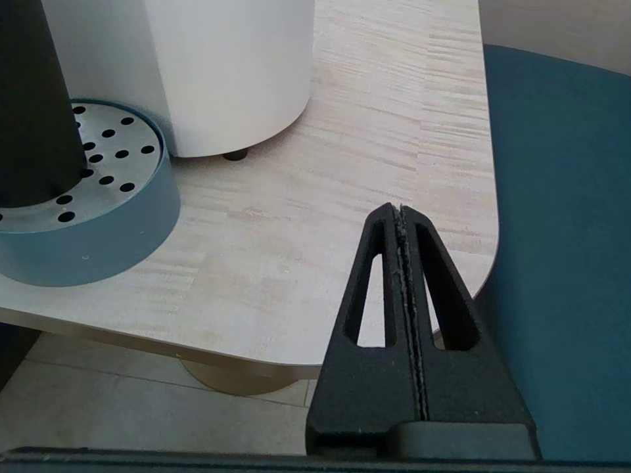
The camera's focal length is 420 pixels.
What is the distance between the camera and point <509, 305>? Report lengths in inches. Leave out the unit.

24.2

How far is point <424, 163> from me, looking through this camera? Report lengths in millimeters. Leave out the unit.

356

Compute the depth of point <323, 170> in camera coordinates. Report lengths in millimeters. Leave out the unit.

343

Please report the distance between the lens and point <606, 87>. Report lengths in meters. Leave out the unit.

1.052

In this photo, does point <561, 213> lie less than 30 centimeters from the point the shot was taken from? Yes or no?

No

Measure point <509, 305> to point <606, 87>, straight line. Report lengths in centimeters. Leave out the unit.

82.6

